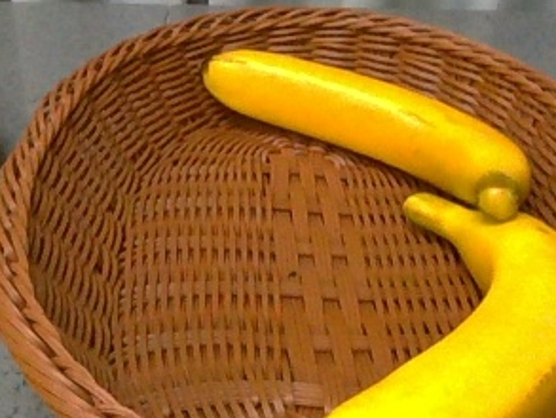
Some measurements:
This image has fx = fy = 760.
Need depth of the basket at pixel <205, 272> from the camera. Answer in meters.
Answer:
0.325
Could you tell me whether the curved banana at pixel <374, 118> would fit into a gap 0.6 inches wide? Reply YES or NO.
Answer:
NO
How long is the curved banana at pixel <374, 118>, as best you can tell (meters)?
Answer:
0.170
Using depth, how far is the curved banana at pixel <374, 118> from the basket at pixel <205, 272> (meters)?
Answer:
0.120
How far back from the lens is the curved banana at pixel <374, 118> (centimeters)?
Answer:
37.5
